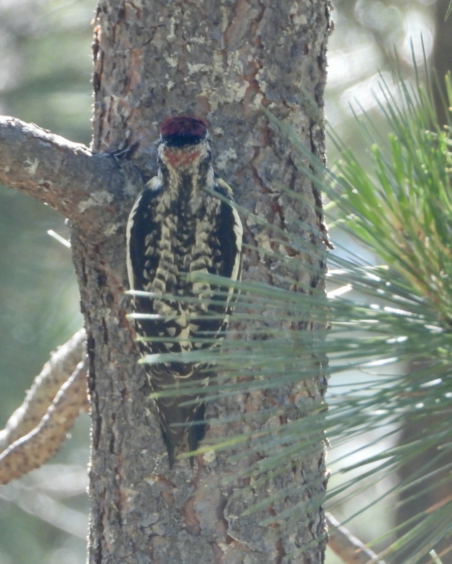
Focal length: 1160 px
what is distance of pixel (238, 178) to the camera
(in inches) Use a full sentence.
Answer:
Relative to the camera, pixel (238, 178) sits at a depth of 26 in.
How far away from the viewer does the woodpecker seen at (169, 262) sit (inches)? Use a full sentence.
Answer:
The distance between the lens and the woodpecker seen at (169, 262) is 25 in.
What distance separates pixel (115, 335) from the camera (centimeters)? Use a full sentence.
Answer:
In this image, the depth of pixel (115, 335) is roughly 66 cm.
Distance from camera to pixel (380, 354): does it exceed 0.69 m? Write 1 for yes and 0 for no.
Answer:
0
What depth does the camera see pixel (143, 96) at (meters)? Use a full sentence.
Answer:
Pixel (143, 96) lies at roughly 0.67 m from the camera.
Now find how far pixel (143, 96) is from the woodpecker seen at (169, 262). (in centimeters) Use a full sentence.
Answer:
From the woodpecker seen at (169, 262) to pixel (143, 96) it is 10 cm.
